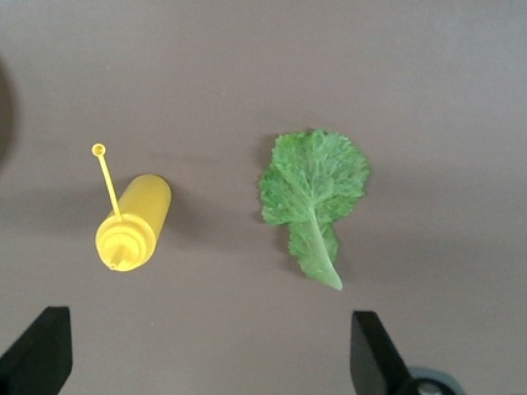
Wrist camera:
[INFO] the green lettuce leaf distance from lens: 50.6 centimetres
[INFO] the yellow squeeze bottle approach depth from the jaw tips: 20.3 centimetres
[INFO] side shift to align with the green lettuce leaf: Right 8.4 centimetres
